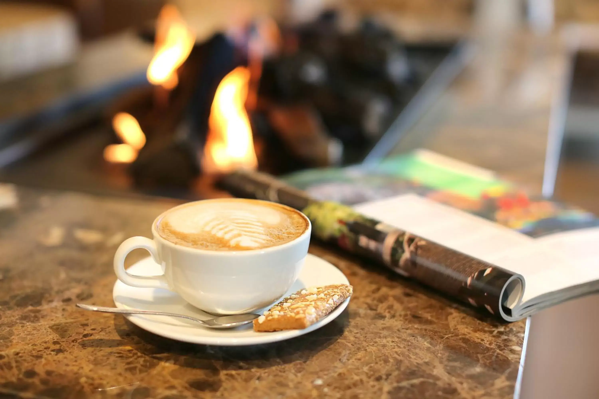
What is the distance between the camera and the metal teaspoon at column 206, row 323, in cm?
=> 60 cm
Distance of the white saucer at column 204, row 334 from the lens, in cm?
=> 59 cm
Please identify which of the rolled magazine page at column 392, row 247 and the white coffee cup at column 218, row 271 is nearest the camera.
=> The white coffee cup
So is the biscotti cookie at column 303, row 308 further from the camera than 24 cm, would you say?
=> Yep
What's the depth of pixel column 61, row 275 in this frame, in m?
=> 0.72 m
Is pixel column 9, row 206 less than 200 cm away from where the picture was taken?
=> Yep
